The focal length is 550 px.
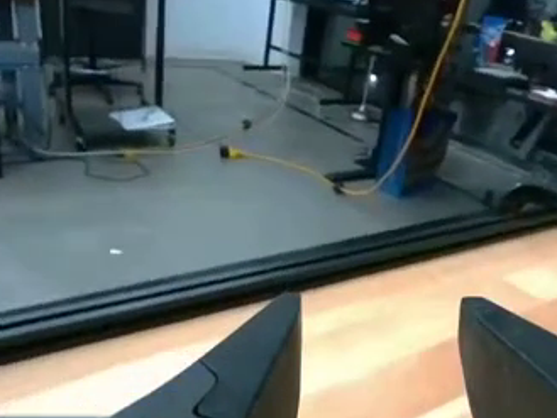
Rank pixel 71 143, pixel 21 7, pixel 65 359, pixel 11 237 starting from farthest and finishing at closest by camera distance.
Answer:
pixel 71 143
pixel 21 7
pixel 11 237
pixel 65 359

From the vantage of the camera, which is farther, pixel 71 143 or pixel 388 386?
pixel 71 143

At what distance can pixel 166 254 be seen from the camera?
6.969 feet

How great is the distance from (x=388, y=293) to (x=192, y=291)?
6.44 inches

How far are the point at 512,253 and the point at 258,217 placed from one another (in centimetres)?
199.3

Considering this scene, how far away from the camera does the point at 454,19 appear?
2363 mm

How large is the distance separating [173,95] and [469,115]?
2.18 m

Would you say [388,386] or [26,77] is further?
[26,77]

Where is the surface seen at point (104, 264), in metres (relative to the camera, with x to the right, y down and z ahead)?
(-0.614, 0.200, 1.982)

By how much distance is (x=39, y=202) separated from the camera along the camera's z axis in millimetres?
2366

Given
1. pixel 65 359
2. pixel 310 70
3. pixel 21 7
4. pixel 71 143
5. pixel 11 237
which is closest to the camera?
pixel 65 359

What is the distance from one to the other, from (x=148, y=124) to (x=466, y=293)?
281.9 cm

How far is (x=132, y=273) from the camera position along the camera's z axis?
1.96 metres

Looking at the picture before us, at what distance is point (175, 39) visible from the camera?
463.3cm

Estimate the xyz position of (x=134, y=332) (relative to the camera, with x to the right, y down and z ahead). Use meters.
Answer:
(-0.097, 0.084, 0.375)

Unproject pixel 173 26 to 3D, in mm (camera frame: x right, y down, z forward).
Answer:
(-845, -1486, 4583)

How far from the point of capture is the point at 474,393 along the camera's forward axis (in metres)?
0.09

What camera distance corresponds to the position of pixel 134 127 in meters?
3.06

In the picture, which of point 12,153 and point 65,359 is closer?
point 65,359

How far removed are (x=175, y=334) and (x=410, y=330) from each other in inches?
6.86

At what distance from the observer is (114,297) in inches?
15.47

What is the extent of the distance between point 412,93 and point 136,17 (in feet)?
5.26

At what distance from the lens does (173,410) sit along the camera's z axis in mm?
61
